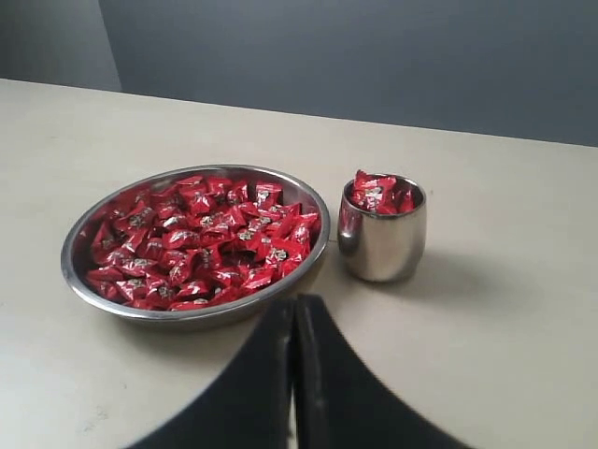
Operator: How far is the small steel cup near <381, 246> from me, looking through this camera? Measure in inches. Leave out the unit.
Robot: 14.3
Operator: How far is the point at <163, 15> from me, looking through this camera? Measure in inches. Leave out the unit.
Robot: 43.0
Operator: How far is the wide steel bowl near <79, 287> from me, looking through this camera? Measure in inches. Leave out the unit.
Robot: 13.7
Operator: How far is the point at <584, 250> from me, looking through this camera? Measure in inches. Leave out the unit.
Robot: 16.7
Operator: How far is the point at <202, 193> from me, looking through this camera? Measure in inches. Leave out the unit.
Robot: 19.2
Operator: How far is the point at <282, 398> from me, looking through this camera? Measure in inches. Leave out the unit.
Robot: 2.8
